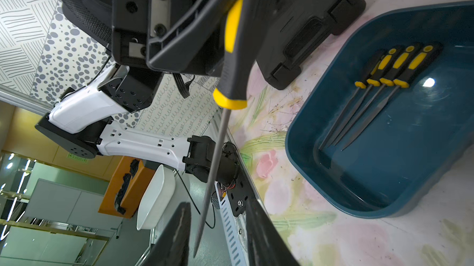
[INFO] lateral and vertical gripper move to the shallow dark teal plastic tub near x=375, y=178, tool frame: 8.3in right; 3.8in down
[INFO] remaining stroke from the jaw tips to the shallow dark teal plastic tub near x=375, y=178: 4.5in
